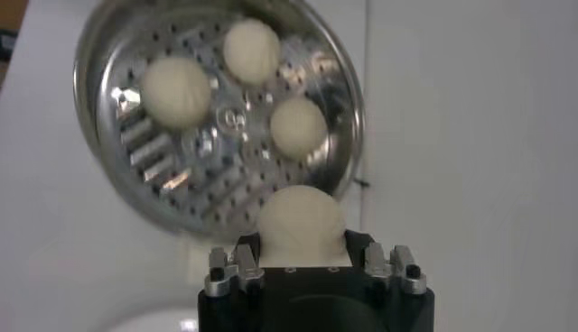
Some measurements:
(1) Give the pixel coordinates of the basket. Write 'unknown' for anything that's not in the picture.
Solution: x=217, y=195
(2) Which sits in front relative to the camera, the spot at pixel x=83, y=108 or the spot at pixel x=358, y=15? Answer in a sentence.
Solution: The spot at pixel x=83, y=108 is nearer the lens.
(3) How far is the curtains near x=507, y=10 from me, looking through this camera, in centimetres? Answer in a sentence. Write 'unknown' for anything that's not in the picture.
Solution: unknown
